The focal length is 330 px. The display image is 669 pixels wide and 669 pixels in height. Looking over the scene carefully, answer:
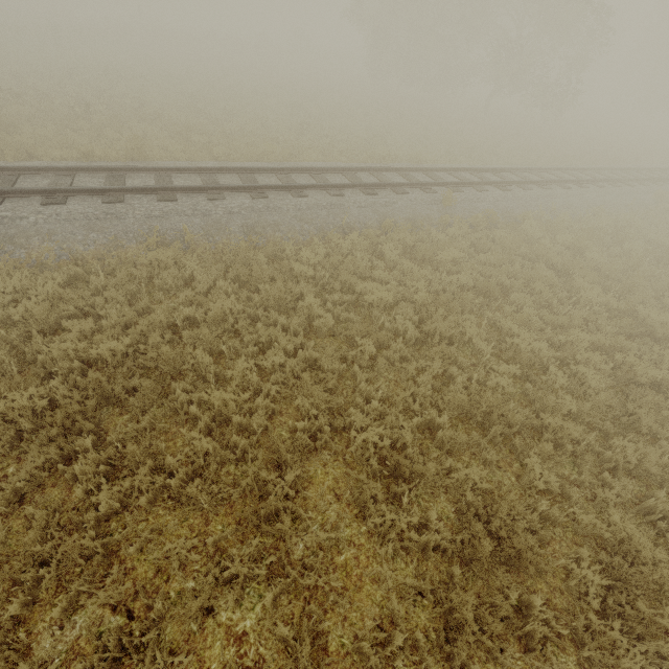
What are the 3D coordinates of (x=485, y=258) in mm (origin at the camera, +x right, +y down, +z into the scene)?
(4219, -2117, 9344)

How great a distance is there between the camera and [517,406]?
571 cm

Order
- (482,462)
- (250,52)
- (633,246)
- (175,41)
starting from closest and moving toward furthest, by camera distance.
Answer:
1. (482,462)
2. (633,246)
3. (175,41)
4. (250,52)

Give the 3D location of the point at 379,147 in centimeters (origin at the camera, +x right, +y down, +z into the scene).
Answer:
(222, -913, 1636)

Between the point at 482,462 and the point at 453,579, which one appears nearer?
the point at 453,579

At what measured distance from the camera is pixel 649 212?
1434 cm

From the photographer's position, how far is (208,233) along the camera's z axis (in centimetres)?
832

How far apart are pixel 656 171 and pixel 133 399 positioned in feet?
93.8

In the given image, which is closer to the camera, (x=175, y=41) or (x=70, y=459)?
(x=70, y=459)

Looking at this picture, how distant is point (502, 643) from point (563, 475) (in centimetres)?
261

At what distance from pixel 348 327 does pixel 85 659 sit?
546 cm

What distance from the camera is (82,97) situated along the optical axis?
51.9 ft

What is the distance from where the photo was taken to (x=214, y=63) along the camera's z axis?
1261 inches

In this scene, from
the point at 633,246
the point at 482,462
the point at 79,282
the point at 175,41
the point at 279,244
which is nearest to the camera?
the point at 482,462

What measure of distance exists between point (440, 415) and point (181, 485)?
3.91 metres

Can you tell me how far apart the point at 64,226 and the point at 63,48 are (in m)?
32.3

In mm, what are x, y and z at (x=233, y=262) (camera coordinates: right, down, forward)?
(-2397, -1702, 7949)

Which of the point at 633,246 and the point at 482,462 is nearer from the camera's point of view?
the point at 482,462

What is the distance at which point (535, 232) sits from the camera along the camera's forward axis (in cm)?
1119

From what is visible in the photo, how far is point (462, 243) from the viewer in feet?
33.1

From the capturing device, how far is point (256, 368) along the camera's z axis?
5.61 m

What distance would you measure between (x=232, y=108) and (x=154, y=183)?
13084mm
